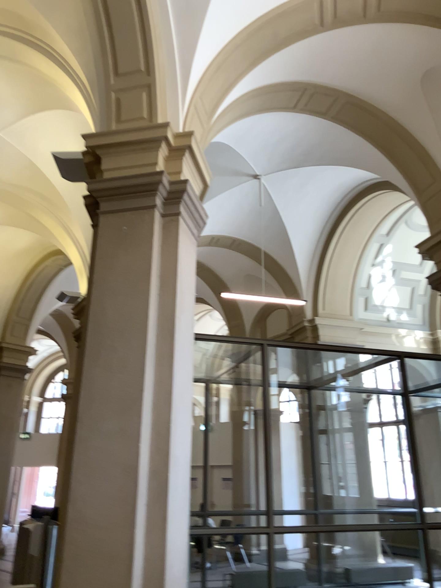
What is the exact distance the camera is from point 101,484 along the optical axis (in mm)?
3625

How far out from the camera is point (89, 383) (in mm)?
3949

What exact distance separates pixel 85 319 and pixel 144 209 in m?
1.13

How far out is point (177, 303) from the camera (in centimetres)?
430

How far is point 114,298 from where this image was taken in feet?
13.6

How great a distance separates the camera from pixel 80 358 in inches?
160

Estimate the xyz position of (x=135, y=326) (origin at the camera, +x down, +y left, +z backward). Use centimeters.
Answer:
(28, 71, -402)

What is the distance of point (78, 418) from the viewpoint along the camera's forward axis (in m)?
3.86

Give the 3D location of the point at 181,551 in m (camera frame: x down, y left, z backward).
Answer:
(1.95, 0.30, -3.66)

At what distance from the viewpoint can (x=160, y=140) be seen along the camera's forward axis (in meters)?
4.62

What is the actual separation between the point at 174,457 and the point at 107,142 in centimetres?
293

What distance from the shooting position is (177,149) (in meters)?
4.68

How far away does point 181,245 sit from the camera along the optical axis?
4.59m

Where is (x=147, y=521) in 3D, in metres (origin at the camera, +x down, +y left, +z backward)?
(1.69, 0.55, -3.59)

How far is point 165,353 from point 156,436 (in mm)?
668

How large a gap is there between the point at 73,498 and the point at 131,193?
2.61 metres
